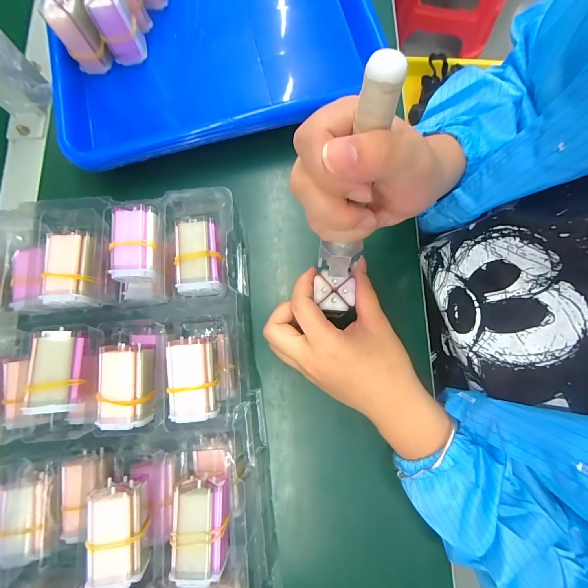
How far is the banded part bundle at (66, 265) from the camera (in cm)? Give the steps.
Opposite edges: (70, 231), (70, 307)
Actual size ≈ 6.3 cm
Size in the image = 307 - 231 = 76 px
Focal length ≈ 310 px
Depth = focal length * actual size / size in the image = 310 * 6.3 / 76 = 25.7 cm
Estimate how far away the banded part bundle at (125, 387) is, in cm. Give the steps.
Opposite edges: (125, 343), (125, 430)
Actual size ≈ 6.5 cm
Size in the image = 430 - 343 = 87 px
Depth = focal length * actual size / size in the image = 310 * 6.5 / 87 = 23.2 cm
